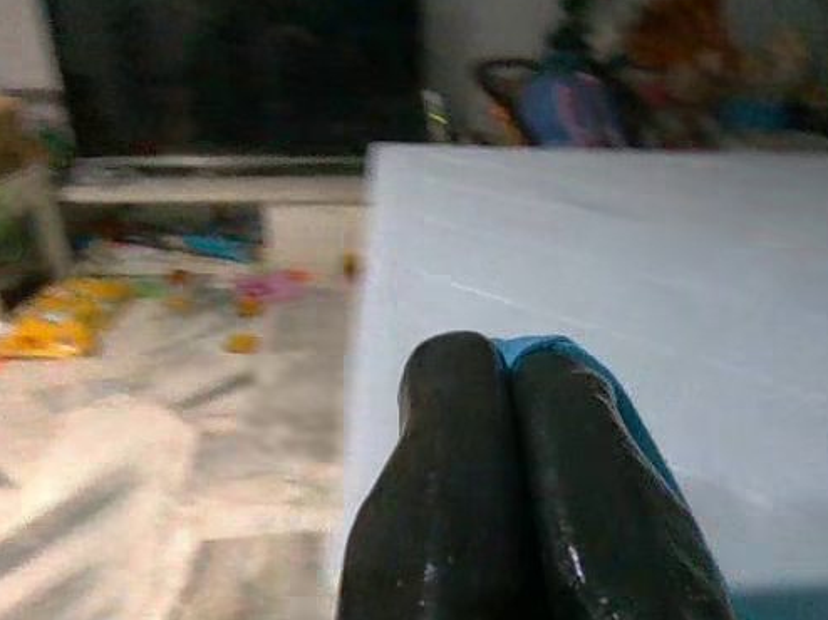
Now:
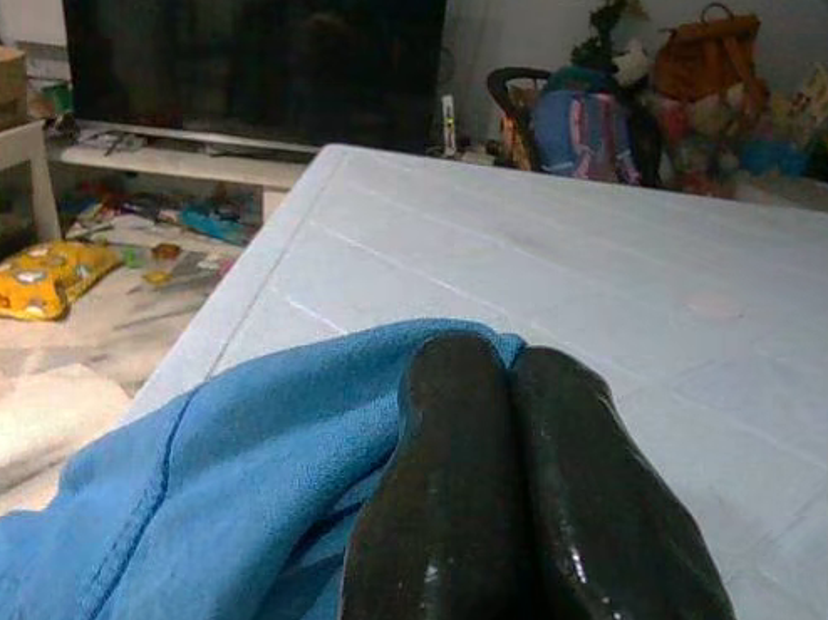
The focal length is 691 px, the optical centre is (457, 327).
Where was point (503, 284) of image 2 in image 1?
[589, 246]
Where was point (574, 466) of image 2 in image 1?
on the gripper
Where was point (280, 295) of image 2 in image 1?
[406, 277]
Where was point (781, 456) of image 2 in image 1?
out of view
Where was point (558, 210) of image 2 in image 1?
[600, 181]
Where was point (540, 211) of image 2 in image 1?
[585, 184]
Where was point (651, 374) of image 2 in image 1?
[748, 303]
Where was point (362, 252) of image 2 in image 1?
[455, 234]
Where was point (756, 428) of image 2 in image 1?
out of view
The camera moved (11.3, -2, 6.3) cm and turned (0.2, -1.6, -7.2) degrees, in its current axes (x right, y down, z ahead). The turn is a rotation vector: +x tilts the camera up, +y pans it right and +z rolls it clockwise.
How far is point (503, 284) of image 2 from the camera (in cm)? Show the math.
Match in image 1: (589, 246)
Lens distortion: small
With the camera's turn undone = (589, 246) rotated by (-0.2, 1.6, 7.2) degrees = (618, 266)
Shift in x = 618 - 503 = 115 px
Pixels from centre = 618 - 457 = 161 px
Depth = (focal length · move right - pixels from centre · move ahead) / shift = (691 · 11.3 - 161 · 6.3) / 115 = (7808.3 - 1014.3) / 115 = 6794 / 115 = 59.1 cm
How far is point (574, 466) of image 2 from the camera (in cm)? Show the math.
Match in image 1: it moves with the camera, so can't triangulate
Depth by eye ≈ 6.6 cm
